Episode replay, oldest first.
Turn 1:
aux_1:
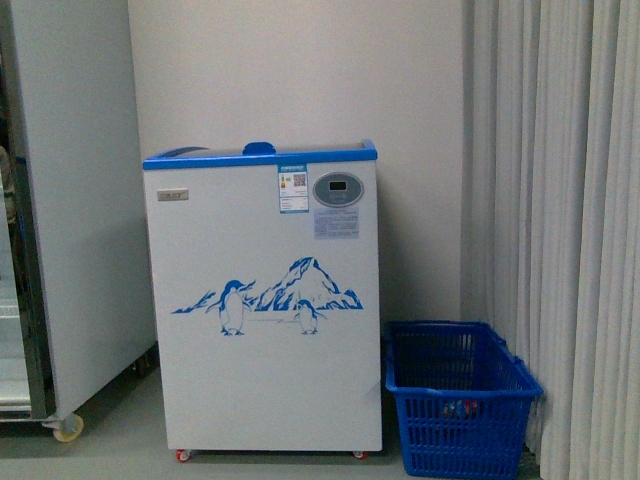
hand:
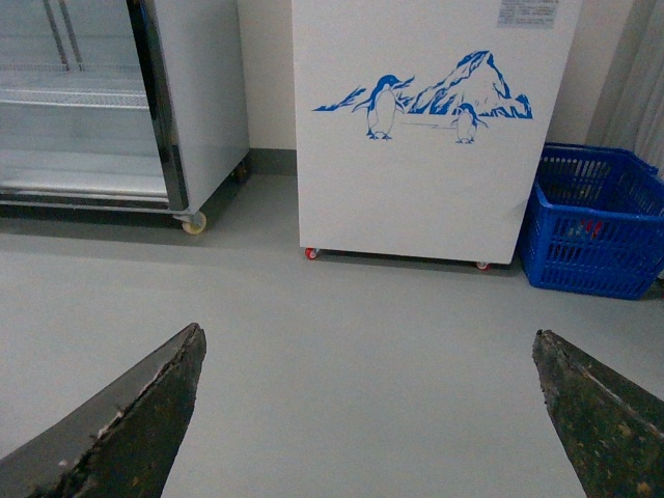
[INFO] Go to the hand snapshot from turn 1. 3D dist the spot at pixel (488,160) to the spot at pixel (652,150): 451 mm
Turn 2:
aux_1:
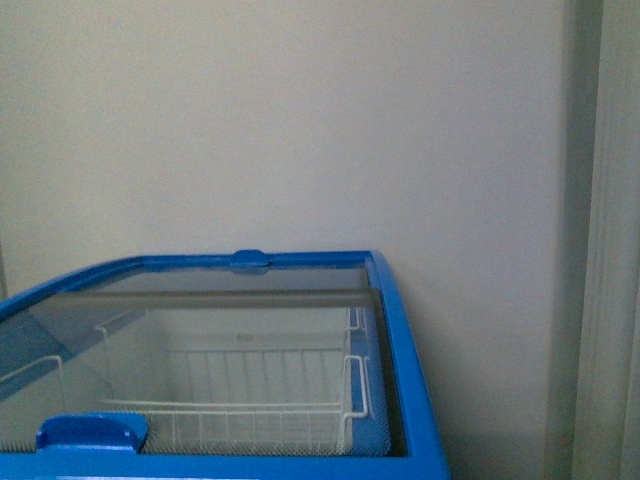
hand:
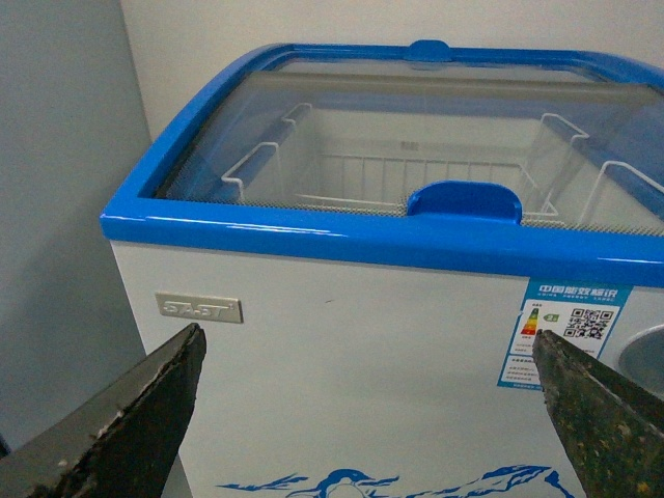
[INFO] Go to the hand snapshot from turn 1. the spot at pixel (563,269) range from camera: 887 mm
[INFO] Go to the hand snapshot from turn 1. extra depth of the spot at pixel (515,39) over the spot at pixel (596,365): 623 mm
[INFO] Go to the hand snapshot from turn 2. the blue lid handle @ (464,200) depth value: 283 mm
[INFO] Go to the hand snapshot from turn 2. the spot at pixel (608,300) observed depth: 275 mm
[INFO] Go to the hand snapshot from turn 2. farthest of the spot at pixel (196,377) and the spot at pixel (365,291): The spot at pixel (365,291)
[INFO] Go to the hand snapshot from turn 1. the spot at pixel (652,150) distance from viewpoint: 945 mm
